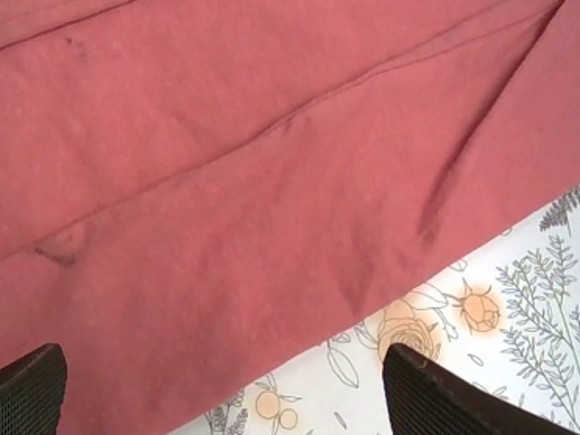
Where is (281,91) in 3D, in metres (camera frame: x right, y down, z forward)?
(-0.004, -0.053, 0.268)

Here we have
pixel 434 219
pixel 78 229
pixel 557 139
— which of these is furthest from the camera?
pixel 557 139

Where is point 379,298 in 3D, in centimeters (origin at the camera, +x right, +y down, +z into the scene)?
(3.8, 3.5, 26.5)

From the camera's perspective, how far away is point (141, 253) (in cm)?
24.2

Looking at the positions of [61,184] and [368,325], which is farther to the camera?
[368,325]

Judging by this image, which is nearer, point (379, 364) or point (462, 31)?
point (379, 364)

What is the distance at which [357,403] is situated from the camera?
0.857ft

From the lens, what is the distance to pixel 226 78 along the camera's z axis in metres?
0.26

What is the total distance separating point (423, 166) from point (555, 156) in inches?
2.63

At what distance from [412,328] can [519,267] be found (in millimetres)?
60

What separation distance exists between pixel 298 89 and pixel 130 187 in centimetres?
8.4

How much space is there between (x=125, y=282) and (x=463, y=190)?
15.5cm

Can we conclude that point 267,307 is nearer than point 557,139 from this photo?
Yes

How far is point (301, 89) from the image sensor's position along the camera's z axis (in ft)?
0.89

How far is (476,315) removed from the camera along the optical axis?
28.3 cm

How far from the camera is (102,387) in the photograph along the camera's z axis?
22.9 centimetres

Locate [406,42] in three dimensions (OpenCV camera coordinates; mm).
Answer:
(51, -77, 288)

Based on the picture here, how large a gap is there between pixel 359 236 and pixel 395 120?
0.05 m

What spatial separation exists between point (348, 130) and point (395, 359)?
14.8cm

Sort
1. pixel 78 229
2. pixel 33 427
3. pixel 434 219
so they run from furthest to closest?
pixel 434 219 > pixel 78 229 > pixel 33 427

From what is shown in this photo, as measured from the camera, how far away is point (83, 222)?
23.6cm

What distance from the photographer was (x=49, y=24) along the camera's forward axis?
0.794ft

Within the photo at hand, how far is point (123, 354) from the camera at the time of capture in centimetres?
23.4
